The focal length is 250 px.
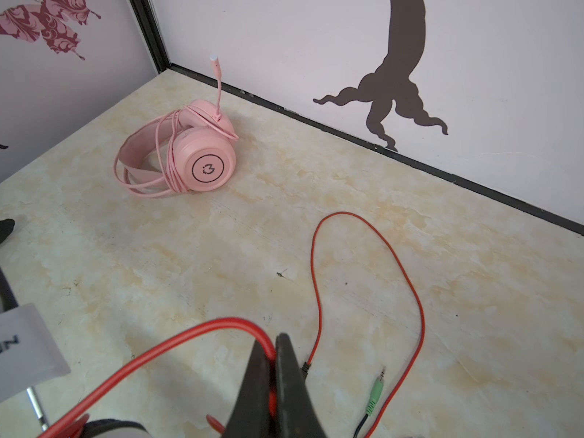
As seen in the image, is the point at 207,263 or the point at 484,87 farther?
the point at 484,87

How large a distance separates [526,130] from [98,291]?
66.8 centimetres

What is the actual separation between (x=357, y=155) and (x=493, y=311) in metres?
0.295

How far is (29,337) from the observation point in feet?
0.311

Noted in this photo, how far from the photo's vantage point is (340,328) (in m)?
0.326

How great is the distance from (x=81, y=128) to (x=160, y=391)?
0.528 meters

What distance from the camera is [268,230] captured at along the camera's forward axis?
15.37 inches

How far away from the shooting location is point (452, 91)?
0.405 metres

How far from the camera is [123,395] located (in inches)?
10.92

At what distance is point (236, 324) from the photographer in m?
0.100

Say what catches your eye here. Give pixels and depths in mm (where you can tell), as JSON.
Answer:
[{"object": "red cable", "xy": [379, 233]}, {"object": "pink headphones", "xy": [197, 159], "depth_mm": 357}]

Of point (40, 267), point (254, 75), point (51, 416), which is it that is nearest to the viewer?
point (51, 416)

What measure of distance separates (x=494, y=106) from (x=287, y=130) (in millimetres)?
337

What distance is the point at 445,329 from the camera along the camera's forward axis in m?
0.333

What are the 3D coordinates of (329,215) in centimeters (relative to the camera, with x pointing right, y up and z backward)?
(5.9, 0.7, -40.9)

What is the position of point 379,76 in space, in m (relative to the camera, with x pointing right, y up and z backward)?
(0.152, 0.235, -0.437)

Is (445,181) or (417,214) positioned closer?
(417,214)

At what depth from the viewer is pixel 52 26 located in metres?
0.432
